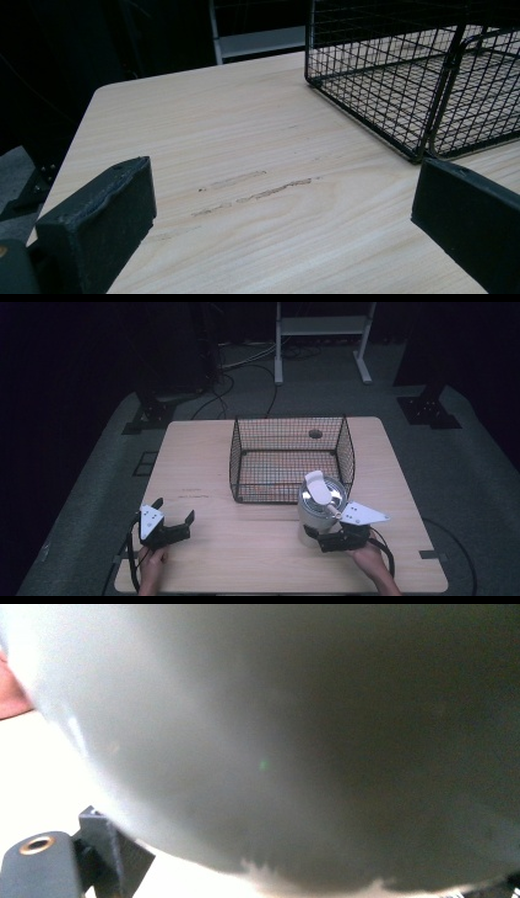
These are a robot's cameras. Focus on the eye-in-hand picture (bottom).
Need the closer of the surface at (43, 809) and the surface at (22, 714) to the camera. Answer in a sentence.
Between the surface at (43, 809) and the surface at (22, 714), the one more in the foreground is the surface at (43, 809).
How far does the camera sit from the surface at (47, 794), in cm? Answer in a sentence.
The photo places the surface at (47, 794) at a depth of 23.1cm.
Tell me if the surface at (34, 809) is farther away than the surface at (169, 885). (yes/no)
Yes.
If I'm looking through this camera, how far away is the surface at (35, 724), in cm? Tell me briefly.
The camera is separated from the surface at (35, 724) by 32.6cm.
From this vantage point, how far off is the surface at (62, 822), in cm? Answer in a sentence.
The range from the camera to the surface at (62, 822) is 20.8cm.
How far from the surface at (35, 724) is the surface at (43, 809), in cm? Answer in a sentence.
The direct distance between the surface at (43, 809) and the surface at (35, 724) works out to 16.7cm.
